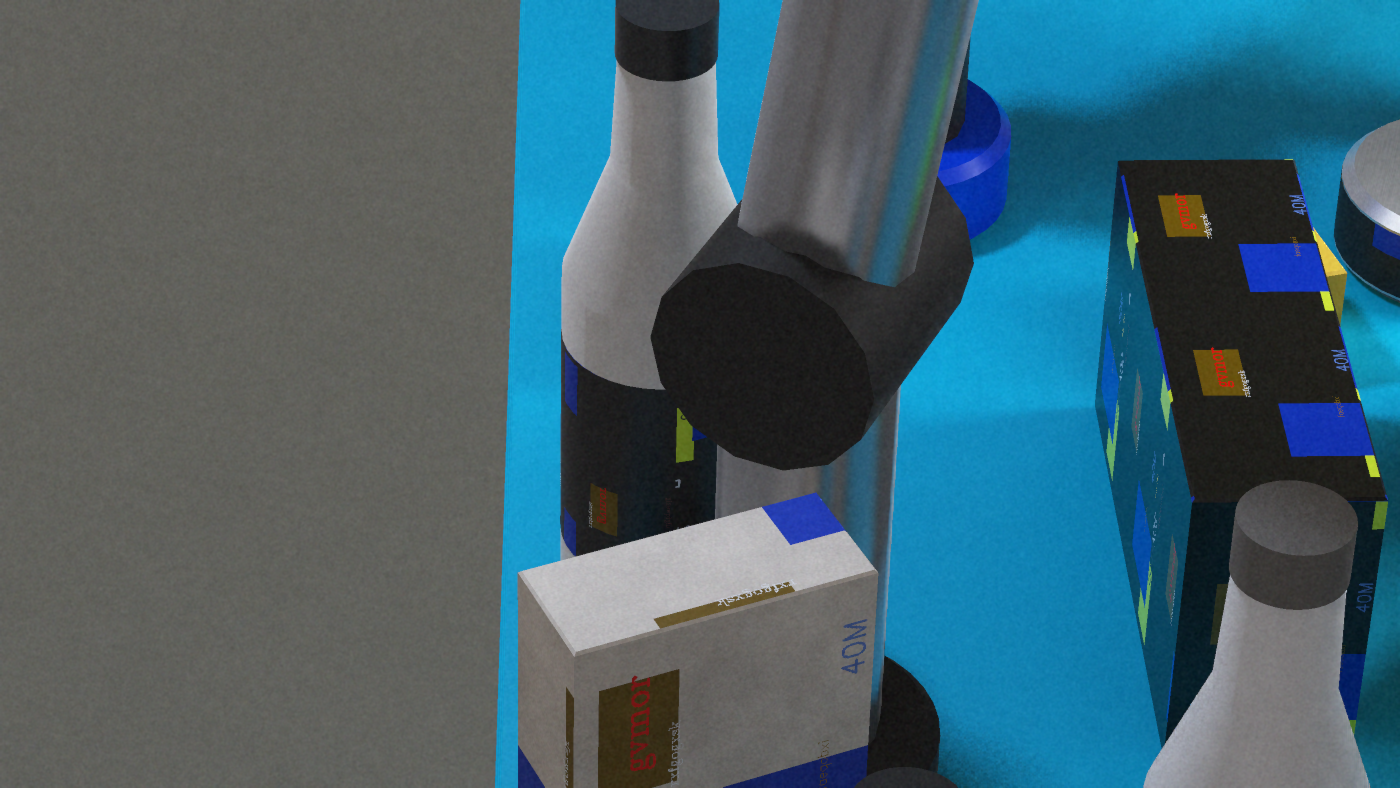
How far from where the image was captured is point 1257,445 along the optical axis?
1.326 metres

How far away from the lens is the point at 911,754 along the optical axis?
1.310 m

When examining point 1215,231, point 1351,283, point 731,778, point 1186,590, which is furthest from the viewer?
point 1351,283

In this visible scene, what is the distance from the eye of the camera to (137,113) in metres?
3.290

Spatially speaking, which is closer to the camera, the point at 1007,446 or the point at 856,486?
the point at 856,486

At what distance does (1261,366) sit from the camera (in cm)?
135.8

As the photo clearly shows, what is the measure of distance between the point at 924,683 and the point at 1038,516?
9.5 centimetres

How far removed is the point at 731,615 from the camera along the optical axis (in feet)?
3.757

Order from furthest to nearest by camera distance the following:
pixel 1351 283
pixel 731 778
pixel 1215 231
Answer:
pixel 1351 283 → pixel 1215 231 → pixel 731 778

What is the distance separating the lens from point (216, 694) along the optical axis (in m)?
2.762

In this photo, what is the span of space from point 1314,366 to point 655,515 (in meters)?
0.207

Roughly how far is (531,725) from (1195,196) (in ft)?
1.186

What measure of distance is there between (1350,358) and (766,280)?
1.328 ft

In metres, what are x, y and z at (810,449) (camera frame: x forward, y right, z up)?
(1.214, 0.030, -0.015)

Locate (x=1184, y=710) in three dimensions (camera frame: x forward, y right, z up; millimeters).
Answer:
(1352, 148, -97)

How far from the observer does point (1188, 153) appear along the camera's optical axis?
5.370 feet

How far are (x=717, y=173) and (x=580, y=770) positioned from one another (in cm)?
22.4

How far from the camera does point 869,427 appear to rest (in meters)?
1.209

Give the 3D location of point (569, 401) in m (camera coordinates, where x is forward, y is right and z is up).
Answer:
(1.343, -0.040, -0.002)

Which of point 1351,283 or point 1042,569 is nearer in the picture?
point 1042,569

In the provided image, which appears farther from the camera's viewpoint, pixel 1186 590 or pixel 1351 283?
pixel 1351 283

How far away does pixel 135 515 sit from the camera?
9.528 ft

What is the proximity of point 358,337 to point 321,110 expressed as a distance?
29.1 centimetres
